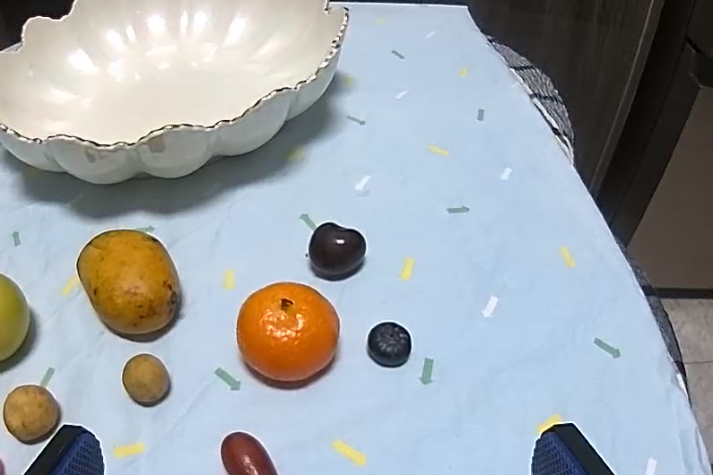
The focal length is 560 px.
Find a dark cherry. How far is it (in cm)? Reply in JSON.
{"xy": [335, 250], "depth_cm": 28.6}
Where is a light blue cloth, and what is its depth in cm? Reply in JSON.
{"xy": [425, 149], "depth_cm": 36.9}
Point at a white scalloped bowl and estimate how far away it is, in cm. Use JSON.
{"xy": [161, 76], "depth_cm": 44.1}
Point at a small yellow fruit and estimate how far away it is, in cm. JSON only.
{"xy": [146, 380], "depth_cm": 24.0}
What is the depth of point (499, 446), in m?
0.228
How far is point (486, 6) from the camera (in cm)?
62.4
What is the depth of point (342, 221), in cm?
32.6
